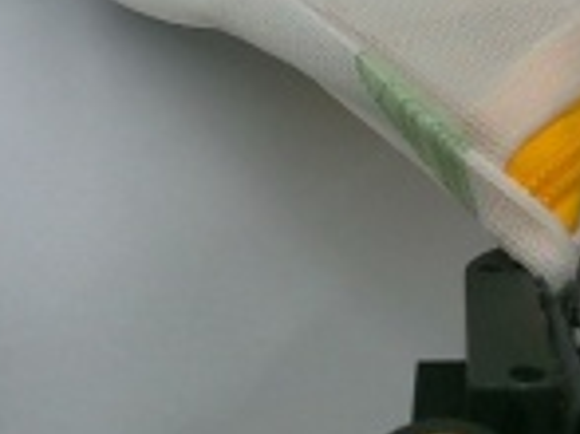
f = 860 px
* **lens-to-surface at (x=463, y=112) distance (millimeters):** 130
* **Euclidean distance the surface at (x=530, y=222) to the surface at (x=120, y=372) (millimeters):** 98
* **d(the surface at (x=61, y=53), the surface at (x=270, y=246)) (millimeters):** 81
